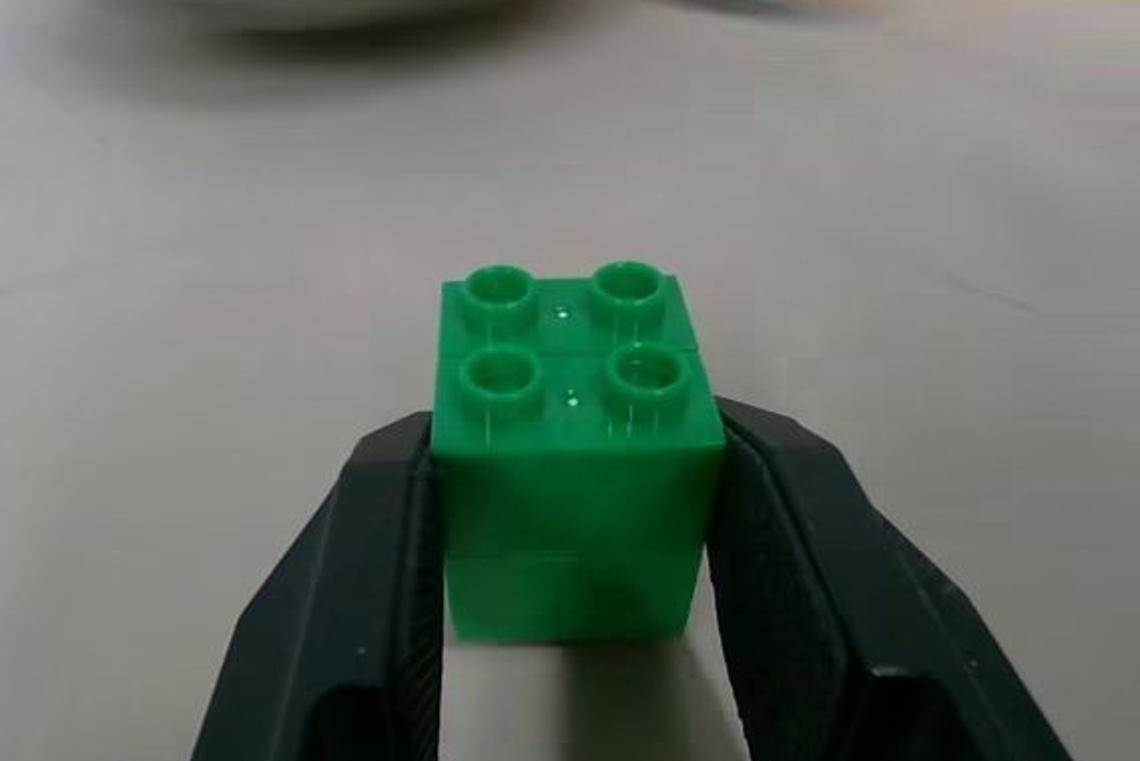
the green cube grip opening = 1.2 inches
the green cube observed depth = 3.3 inches
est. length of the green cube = 1.8 inches
